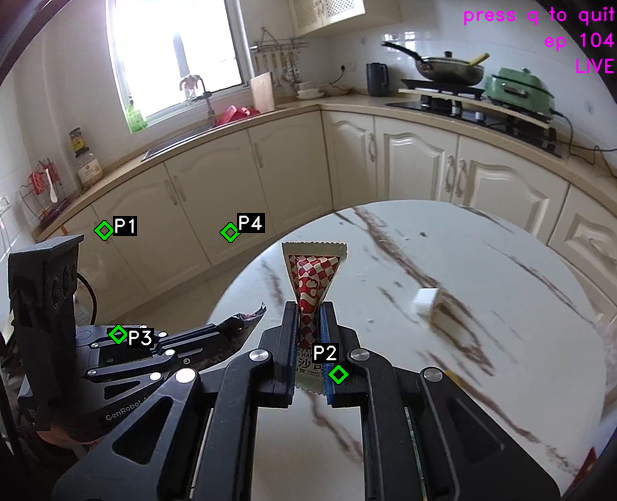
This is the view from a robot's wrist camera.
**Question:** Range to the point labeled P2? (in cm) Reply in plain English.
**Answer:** The point labeled P2 sits 7.0 cm from the camera.

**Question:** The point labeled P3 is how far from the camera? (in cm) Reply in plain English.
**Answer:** From where the picture was taken, the point labeled P3 is about 11.7 cm away.

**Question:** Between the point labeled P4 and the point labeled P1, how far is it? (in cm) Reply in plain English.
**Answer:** The vector from the point labeled P1 to the point labeled P4 has a length of 71.5 cm.

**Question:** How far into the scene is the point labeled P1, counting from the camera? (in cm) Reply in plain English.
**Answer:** The camera is separated from the point labeled P1 by 85.6 cm.

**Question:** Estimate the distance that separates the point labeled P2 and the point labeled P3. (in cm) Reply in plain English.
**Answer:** The distance separating the point labeled P2 and the point labeled P3 is roughly 14.9 cm.

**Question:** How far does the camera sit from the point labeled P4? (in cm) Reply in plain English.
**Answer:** The z-distance from the camera to the point labeled P4 is 128.8 cm.

